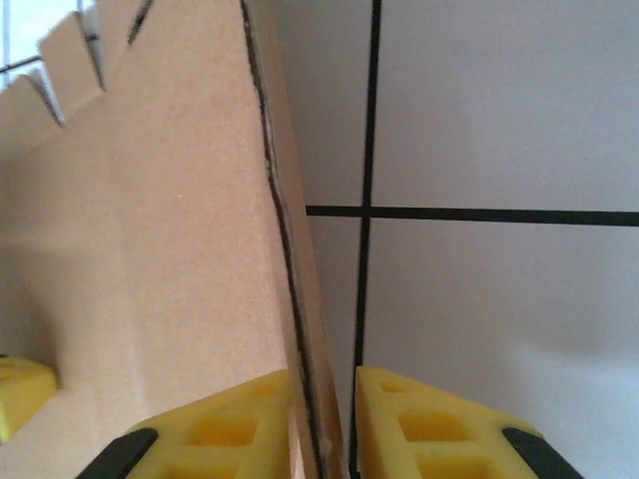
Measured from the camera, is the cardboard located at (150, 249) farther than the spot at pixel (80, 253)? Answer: No.
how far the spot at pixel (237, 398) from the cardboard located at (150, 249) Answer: Estimated: 15.2 cm.
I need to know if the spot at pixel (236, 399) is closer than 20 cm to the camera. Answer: Yes.
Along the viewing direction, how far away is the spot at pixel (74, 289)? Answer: The depth is 24.7 cm.
